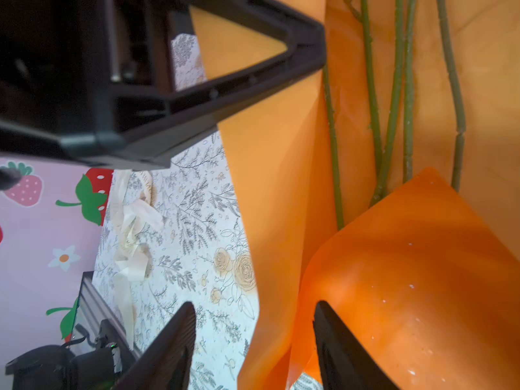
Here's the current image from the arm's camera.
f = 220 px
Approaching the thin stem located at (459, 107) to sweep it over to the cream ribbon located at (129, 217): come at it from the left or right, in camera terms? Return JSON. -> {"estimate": "right"}
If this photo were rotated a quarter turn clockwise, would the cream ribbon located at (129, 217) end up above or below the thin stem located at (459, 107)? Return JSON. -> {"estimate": "above"}
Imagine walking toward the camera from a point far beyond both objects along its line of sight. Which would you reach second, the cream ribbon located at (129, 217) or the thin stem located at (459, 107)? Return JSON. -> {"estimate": "the thin stem"}
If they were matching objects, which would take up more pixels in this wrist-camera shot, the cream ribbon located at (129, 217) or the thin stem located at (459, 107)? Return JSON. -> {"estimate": "the thin stem"}
